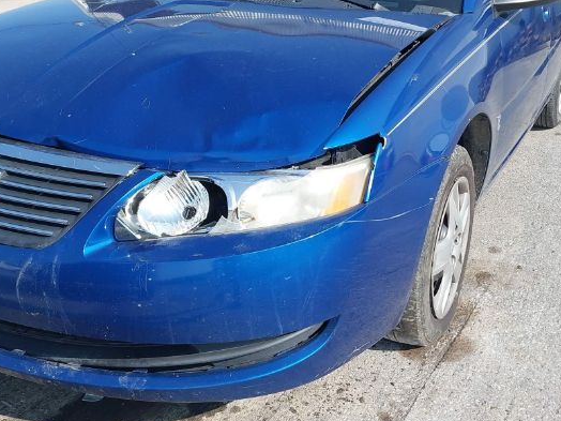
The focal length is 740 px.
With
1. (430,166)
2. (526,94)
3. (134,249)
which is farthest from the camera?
(526,94)

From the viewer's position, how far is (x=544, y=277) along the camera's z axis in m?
3.19

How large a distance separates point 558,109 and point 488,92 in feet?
9.35

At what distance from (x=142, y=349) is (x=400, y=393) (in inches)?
36.0

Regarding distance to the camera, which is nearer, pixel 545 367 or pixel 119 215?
pixel 119 215

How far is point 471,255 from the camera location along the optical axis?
3.42 m

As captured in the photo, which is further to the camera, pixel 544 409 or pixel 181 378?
pixel 544 409

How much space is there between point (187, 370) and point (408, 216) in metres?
0.74

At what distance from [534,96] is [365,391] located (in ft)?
6.74

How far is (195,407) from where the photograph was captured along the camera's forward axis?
2393 millimetres

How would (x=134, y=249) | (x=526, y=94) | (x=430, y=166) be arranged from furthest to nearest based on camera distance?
(x=526, y=94) > (x=430, y=166) > (x=134, y=249)

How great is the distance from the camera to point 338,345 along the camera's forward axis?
2044 millimetres

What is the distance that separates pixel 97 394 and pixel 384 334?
0.84m

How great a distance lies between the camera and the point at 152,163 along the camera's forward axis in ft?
6.15

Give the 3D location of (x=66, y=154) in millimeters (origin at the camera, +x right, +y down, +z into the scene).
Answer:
(-557, -146, 1921)

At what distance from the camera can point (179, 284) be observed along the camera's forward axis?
182 cm

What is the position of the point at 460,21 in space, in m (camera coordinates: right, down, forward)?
(0.65, -0.68, 2.63)

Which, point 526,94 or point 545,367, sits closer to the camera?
point 545,367

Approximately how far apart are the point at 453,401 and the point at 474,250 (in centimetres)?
121

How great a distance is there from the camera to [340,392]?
2.45 m

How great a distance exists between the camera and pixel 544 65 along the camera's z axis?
3.85 m

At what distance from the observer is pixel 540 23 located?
140 inches

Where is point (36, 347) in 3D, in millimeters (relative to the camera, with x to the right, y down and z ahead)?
(-657, 368, 2021)
